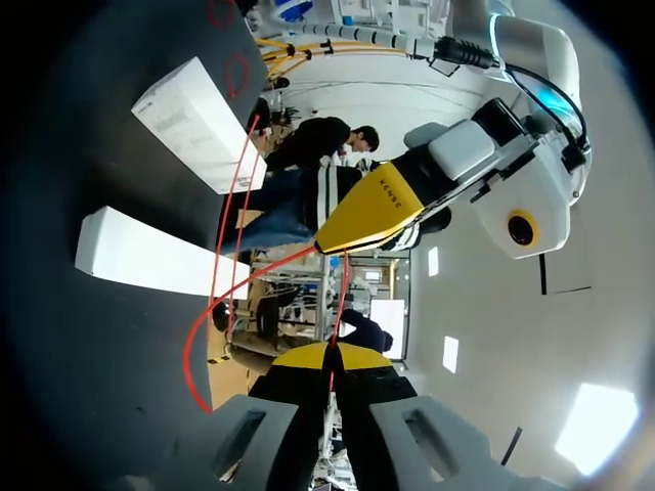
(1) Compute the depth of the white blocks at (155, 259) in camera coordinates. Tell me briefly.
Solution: Approximately 16 cm.
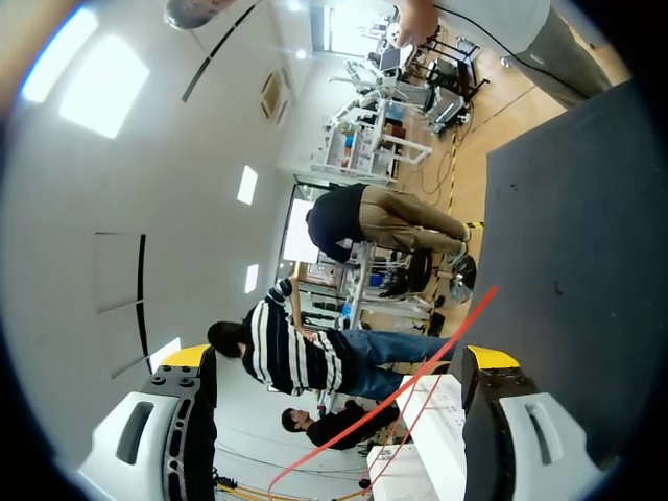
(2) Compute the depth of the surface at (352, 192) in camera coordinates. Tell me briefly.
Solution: Approximately 135 cm.
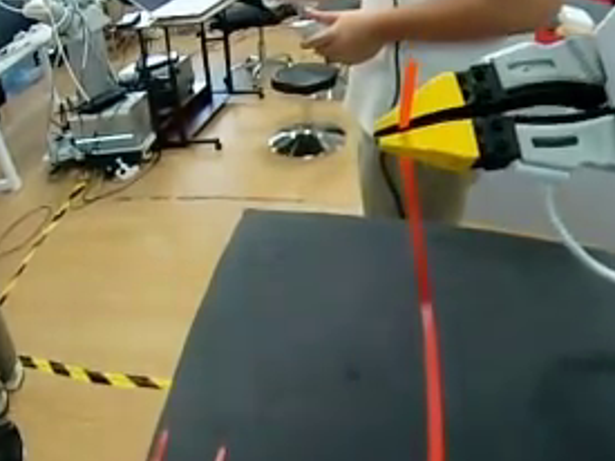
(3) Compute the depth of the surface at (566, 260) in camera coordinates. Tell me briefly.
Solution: Approximately 58 cm.
